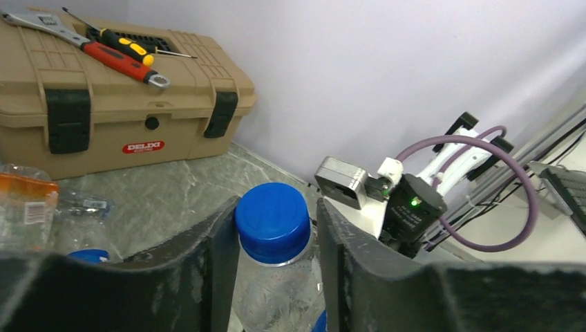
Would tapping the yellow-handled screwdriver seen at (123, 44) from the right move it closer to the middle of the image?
no
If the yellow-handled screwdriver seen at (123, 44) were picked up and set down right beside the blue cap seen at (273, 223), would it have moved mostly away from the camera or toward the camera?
toward the camera
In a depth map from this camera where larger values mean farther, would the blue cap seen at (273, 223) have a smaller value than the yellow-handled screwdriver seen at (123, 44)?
yes
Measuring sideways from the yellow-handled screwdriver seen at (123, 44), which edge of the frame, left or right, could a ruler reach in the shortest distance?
left
